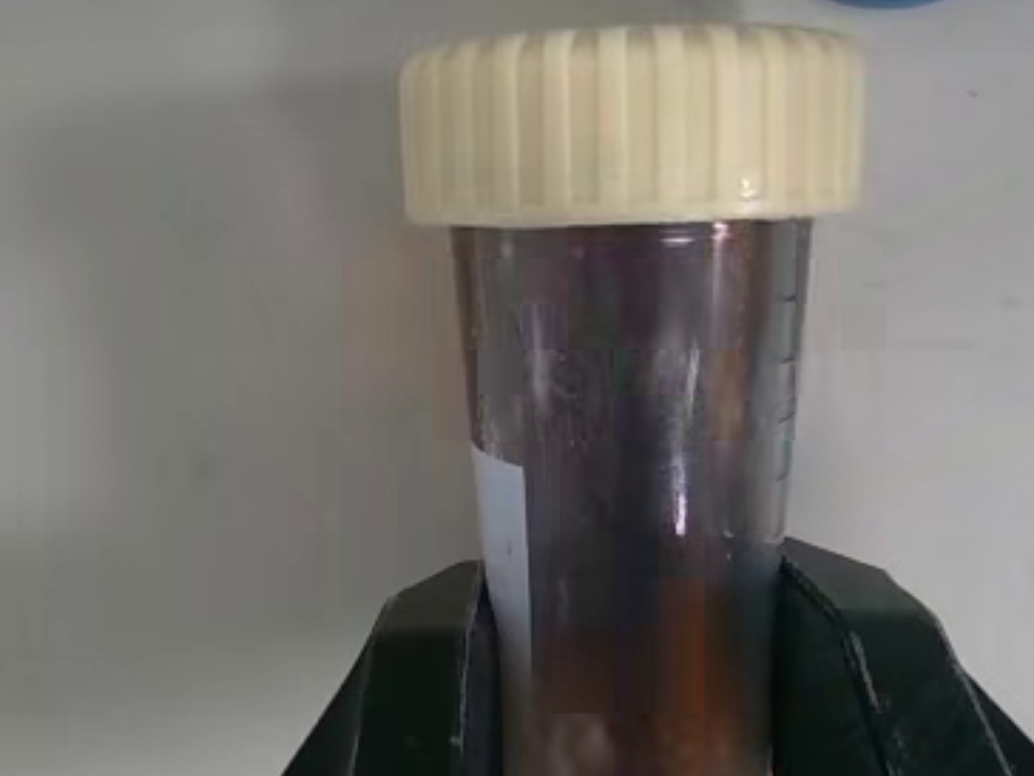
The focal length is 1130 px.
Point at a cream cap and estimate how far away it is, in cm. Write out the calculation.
Position in the image: (609, 123)
Opposite edges: (401, 133), (861, 116)
Apparent size = sqrt((861 - 401)^2 + (133 - 116)^2) = 460 px
True size ≈ 3.2 cm
Depth = focal length * true size / apparent size = 1130 * 3.2 / 460 = 7.9 cm
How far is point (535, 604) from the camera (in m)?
0.084
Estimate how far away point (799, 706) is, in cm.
8.4
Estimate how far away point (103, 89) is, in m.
0.098
